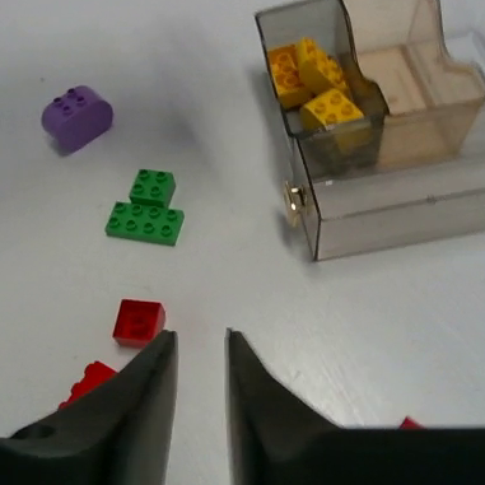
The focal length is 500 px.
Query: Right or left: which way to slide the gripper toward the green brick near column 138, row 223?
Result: Left for the green brick near column 138, row 223.
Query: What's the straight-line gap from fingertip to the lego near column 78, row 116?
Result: About 38.6 centimetres from the lego near column 78, row 116.
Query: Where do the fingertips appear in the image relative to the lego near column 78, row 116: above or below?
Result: In the image, the fingertips are below the lego near column 78, row 116.
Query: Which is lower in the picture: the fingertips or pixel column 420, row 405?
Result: Pixel column 420, row 405 is lower in the picture.
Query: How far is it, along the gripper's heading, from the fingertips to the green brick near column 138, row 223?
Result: 23.6 centimetres or so.
